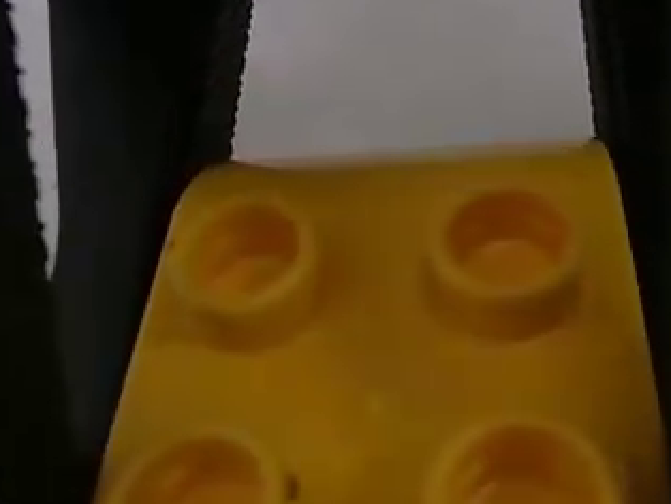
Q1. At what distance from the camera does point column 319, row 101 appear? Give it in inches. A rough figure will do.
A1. 6

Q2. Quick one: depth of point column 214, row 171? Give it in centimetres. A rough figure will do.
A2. 7

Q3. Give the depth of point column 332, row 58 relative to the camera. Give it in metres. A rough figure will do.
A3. 0.17

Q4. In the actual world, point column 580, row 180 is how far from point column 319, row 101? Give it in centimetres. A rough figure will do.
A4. 11

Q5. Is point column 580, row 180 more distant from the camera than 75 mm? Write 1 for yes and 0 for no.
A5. 0

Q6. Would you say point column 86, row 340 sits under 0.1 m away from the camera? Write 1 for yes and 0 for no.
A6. 1

